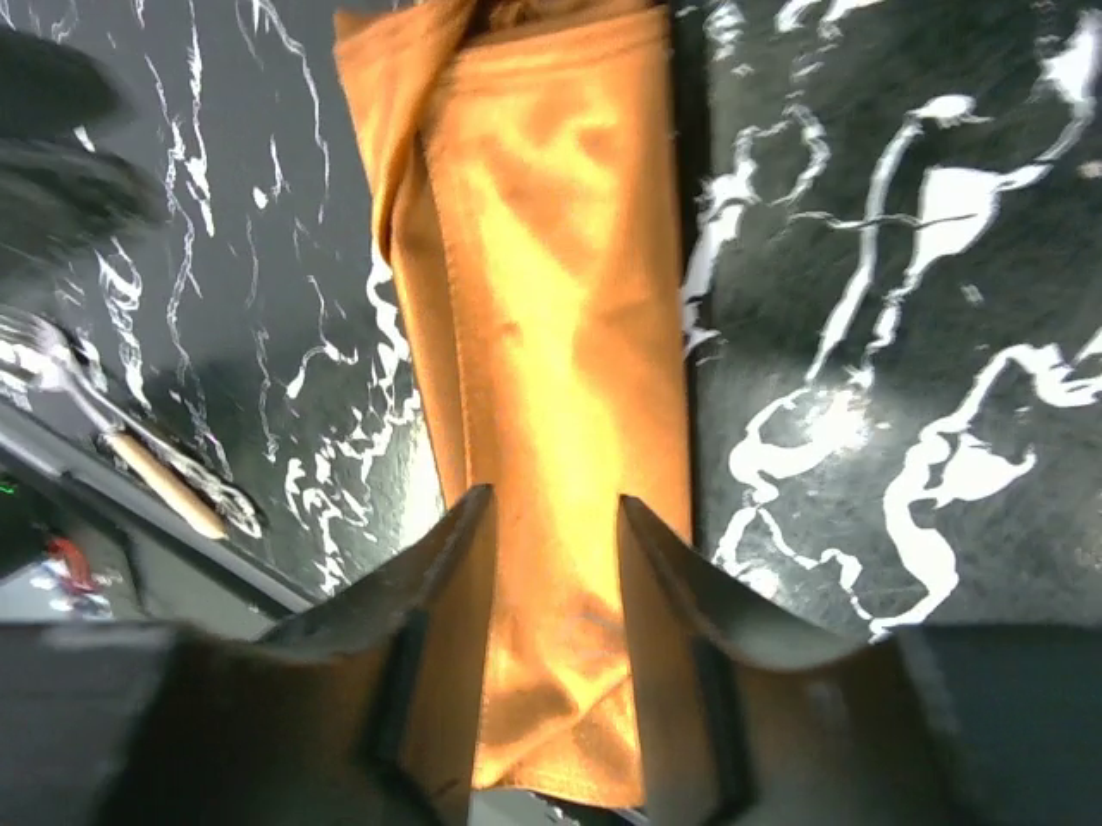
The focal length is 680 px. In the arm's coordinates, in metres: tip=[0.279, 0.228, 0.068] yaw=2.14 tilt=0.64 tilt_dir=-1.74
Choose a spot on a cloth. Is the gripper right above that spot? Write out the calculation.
Cloth: at (513, 133)
Where the gripper would land: (622, 434)
Error right in the image ≈ -0.027 m
Error up in the image ≈ 0.074 m
Image right, in the arm's axes = (cos(yaw), sin(yaw)) = (cos(2.14), sin(2.14)) = (-0.539, 0.842)
Image up, in the arm's axes = (-sin(yaw), cos(yaw)) = (-0.842, -0.539)
Move = error right × image right + error up × image up = -0.027 × (-0.539, 0.842) + 0.074 × (-0.842, -0.539) = (-0.048, -0.063) m
Goal = tip + move = (0.279, 0.228) + (-0.048, -0.063) = (0.231, 0.165) m
Distance to move = √((-0.048)² + (-0.063)²) = 0.079 m
Lined up (within 0.02 m)? 0.079 ≥ 0.02, so no
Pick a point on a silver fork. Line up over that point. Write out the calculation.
Silver fork: at (37, 353)
Where the gripper would land: (622, 434)
Error right in the image ≈ -0.347 m
Error up in the image ≈ -0.039 m, ignoring height (the point only appears above the landing spot because of the viewpoint)
Image right, in the arm's axes = (cos(yaw), sin(yaw)) = (cos(2.14), sin(2.14)) = (-0.539, 0.842)
Image up, in the arm's axes = (-sin(yaw), cos(yaw)) = (-0.842, -0.539)
Move = error right × image right + error up × image up = -0.347 × (-0.539, 0.842) + (-0.039) × (-0.842, -0.539) = (0.220, -0.271) m
Goal = tip + move = (0.279, 0.228) + (0.220, -0.271) = (0.499, -0.043) m
Distance to move = √(0.220² + (-0.271)²) = 0.349 m
Lined up before the move (within 0.02 m)? 0.349 ≥ 0.02, so no
